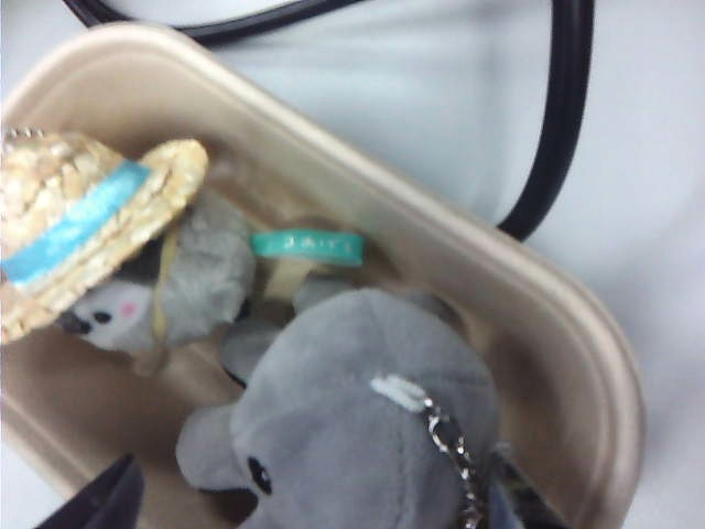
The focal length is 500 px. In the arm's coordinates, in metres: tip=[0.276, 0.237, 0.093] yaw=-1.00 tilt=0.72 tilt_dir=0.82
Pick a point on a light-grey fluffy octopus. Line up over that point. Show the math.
Light-grey fluffy octopus: at (353, 419)
Spot straight below the gripper: (312, 458)
Gap right in the image: about 0.008 m
Gap up in the image: about 0.008 m
Image right, in the arm's axes = (cos(yaw), sin(yaw)) = (cos(-1.00), sin(-1.00)) = (0.540, -0.841)
Image up, in the arm's axes = (-sin(yaw), cos(yaw)) = (0.841, 0.540)
Move = gap right * image right + gap up * image up = 0.008 * (0.540, -0.841) + 0.008 * (0.841, 0.540) = (0.011, -0.002) m
New position = tip + move = (0.276, 0.237) + (0.011, -0.002) = (0.287, 0.235) m
Distance to move = sqrt(0.011^2 + (-0.002)^2) = 0.011 m
Lined up before moving (within 0.02 m)? 0.011 < 0.02, so yes
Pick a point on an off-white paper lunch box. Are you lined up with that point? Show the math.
Off-white paper lunch box: at (573, 332)
Spot straight below the gripper: (312, 458)
Gap right in the image: about 0.051 m
Gap up in the image: about 0.026 m
Image right, in the arm's axes = (cos(yaw), sin(yaw)) = (cos(-1.00), sin(-1.00)) = (0.540, -0.841)
Image up, in the arm's axes = (-sin(yaw), cos(yaw)) = (0.841, 0.540)
Move = gap right * image right + gap up * image up = 0.051 * (0.540, -0.841) + 0.026 * (0.841, 0.540) = (0.049, -0.029) m
New position = tip + move = (0.276, 0.237) + (0.049, -0.029) = (0.325, 0.208) m
Distance to move = sqrt(0.049^2 + (-0.029)^2) = 0.057 m
Lined up (within 0.02 m)? 0.057 >= 0.02, so no
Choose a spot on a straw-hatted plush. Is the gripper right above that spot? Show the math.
Straw-hatted plush: at (89, 244)
Spot straight below the gripper: (312, 458)
Gap right in the image: about -0.053 m
Gap up in the image: about 0.042 m
Image right, in the arm's axes = (cos(yaw), sin(yaw)) = (cos(-1.00), sin(-1.00)) = (0.540, -0.841)
Image up, in the arm's axes = (-sin(yaw), cos(yaw)) = (0.841, 0.540)
Move = gap right * image right + gap up * image up = -0.053 * (0.540, -0.841) + 0.042 * (0.841, 0.540) = (0.007, 0.067) m
New position = tip + move = (0.276, 0.237) + (0.007, 0.067) = (0.283, 0.304) m
Distance to move = sqrt(0.007^2 + 0.067^2) = 0.067 m
Lined up (within 0.02 m)? 0.067 >= 0.02, so no
